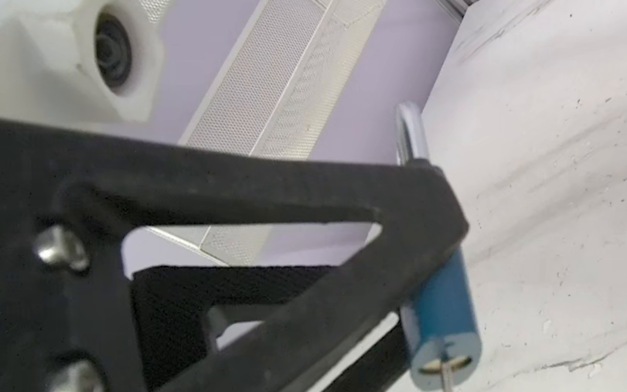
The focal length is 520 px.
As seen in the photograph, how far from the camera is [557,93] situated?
461mm

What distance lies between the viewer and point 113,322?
92mm

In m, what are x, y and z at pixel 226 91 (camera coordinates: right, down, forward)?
(-0.086, -0.107, 0.644)

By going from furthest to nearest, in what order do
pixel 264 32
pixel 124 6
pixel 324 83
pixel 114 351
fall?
pixel 264 32 → pixel 324 83 → pixel 124 6 → pixel 114 351

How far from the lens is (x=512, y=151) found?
47.9 cm

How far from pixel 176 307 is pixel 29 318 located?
0.061 m

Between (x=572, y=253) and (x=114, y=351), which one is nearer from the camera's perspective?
(x=114, y=351)

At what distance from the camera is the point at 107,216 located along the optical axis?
0.331 feet

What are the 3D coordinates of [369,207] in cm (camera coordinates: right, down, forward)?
(1.1, 0.2, 9.7)

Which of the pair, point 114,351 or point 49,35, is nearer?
point 114,351

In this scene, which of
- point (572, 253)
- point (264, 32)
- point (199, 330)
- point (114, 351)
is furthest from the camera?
point (264, 32)

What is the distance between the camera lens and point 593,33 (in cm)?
45.5

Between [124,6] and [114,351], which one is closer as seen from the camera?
[114,351]

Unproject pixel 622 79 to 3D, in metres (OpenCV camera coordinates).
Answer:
(0.254, -0.094, 0.389)

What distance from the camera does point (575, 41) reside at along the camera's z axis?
475 millimetres

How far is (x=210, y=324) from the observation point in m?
0.142

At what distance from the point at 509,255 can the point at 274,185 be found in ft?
1.175

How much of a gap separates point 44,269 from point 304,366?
0.128ft

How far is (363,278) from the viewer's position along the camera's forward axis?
0.089m

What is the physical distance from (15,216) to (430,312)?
0.211 ft

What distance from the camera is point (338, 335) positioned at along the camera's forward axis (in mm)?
84

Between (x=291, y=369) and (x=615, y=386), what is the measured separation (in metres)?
0.273

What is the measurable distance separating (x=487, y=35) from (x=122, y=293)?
63.9cm
